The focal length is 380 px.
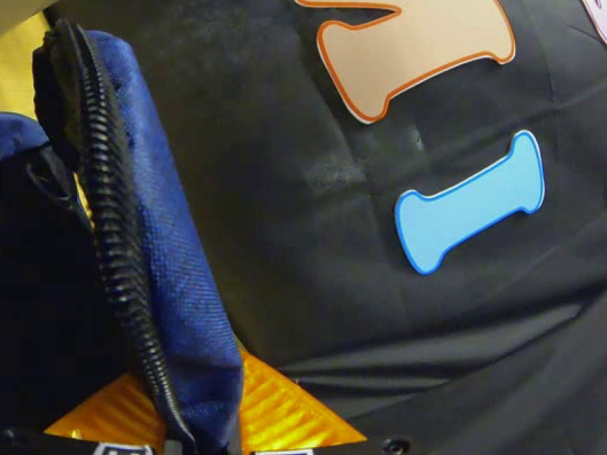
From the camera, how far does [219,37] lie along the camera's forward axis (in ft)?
1.323

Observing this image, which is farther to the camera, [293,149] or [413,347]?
[413,347]

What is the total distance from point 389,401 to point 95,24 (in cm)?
96.8

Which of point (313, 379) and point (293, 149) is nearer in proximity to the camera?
point (293, 149)

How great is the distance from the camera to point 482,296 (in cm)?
62.1

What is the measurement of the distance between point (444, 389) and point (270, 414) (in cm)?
79.5

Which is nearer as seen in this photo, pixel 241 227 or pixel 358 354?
pixel 241 227

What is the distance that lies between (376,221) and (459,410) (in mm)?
559

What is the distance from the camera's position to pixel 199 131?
0.462 meters

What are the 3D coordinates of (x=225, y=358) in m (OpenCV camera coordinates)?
(-0.020, 0.042, 0.095)

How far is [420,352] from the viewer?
0.656 meters

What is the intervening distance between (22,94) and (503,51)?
0.635 metres

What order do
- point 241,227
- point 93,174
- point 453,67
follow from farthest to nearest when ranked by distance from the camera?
point 241,227, point 453,67, point 93,174

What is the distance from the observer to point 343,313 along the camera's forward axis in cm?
59.4

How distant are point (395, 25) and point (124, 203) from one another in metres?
0.455

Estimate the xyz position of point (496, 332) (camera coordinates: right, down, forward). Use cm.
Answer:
(42.2, 25.9, 68.1)

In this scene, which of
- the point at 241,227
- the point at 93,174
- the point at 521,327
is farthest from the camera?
the point at 521,327

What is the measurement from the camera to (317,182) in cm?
49.4

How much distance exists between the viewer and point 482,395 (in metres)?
0.682

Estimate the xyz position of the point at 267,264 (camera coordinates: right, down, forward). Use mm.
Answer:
(-52, 63, 550)

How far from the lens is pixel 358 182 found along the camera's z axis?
496 millimetres

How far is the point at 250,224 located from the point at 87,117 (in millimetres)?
449

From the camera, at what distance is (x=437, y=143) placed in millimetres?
479
